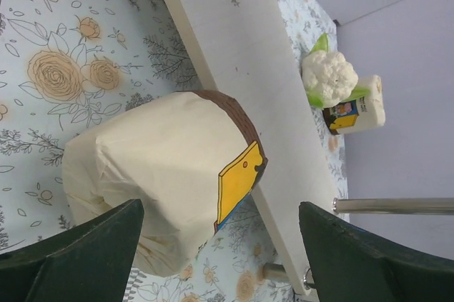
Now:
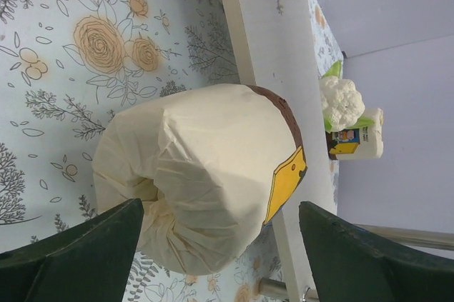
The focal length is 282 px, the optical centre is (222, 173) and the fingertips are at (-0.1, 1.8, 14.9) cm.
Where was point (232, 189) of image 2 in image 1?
[169, 200]
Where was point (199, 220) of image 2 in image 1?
[148, 229]
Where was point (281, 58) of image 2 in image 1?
[243, 50]
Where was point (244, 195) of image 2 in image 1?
[184, 203]
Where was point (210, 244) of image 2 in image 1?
[164, 249]
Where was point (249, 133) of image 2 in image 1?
[187, 143]
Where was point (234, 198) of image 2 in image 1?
[172, 208]
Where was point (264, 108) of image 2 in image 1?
[207, 113]
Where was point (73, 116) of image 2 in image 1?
[40, 146]
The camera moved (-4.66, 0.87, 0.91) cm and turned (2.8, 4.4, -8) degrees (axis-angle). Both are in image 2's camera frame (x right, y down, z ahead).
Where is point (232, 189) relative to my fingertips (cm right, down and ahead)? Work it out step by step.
Same point in image 1: (169, 200)
Lens distortion: small
With the camera's turn undone = (169, 200) rotated by (-2.8, -4.4, 8) degrees = (142, 205)
Disparity in x = 142 - 232 = -90 px
Pixels from centre = 142 - 222 = -80 px
Depth = (focal length * move right - pixels from centre * move ahead) / disparity = (282 * (-4.66) - (-80) * 0.91) / (-90) = (-1314.12 - (-72.8)) / (-90) = -1241.32 / (-90) = 13.8 cm
Right of the camera = (x - centre x) * depth / focal length = (232 - 222) * 13.8 / 282 = 0.5 cm
Down from the camera = (y - centre y) * depth / focal length = (189 - 173) * 13.8 / 282 = 0.8 cm
Offset = (right, down, depth) - fingertips = (0.5, 0.8, 13.8) - (-0.1, 1.8, 14.9) = (0.6, -1.0, -1.1) cm
Between the fingers? maybe
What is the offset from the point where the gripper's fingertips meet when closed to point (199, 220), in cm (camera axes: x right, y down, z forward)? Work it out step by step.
Same point in image 1: (148, 229)
Lens distortion: small
With the camera's turn undone = (148, 229) rotated by (-2.8, -4.4, 8) degrees = (115, 232)
Disparity in x = 115 - 199 = -84 px
Pixels from centre = 115 - 222 = -107 px
Depth = (focal length * move right - pixels from centre * move ahead) / disparity = (282 * (-4.66) - (-107) * 0.91) / (-84) = (-1314.12 - (-97.37)) / (-84) = -1216.75 / (-84) = 14.5 cm
Right of the camera = (x - centre x) * depth / focal length = (199 - 222) * 14.5 / 282 = -1.2 cm
Down from the camera = (y - centre y) * depth / focal length = (220 - 173) * 14.5 / 282 = 2.4 cm
Offset = (right, down, depth) - fingertips = (-1.2, 2.4, 14.5) - (-0.1, 1.8, 14.9) = (-1.1, 0.6, -0.4) cm
Between the fingers? yes
